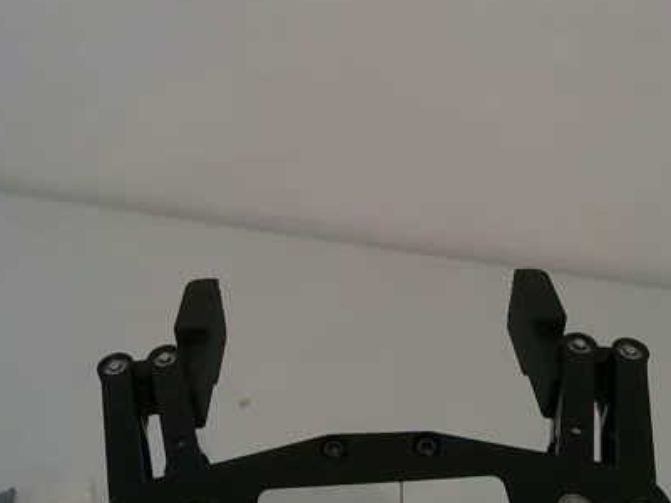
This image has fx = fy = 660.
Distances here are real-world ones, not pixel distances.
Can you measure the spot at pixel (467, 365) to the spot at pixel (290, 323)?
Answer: 0.108 meters.
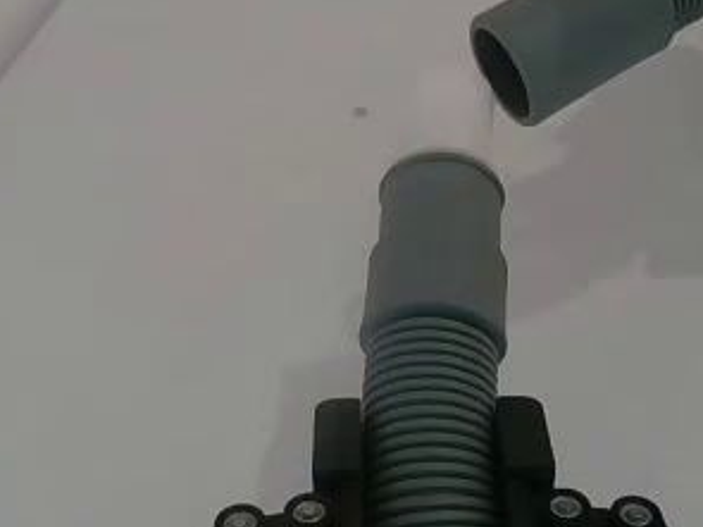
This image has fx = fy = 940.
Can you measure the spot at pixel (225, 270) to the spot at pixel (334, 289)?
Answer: 0.031 meters.
